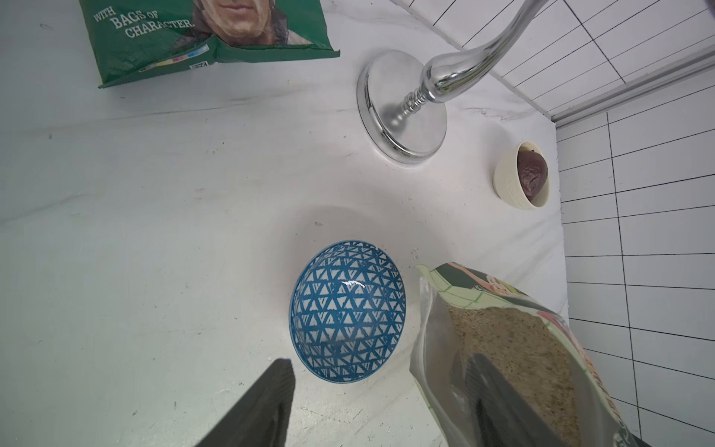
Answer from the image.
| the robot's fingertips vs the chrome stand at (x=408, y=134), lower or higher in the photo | Lower. |
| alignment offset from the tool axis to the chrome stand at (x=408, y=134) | Right by 2.2 inches / up by 1.4 inches. |
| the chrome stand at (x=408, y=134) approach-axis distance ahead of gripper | 11.4 inches. |
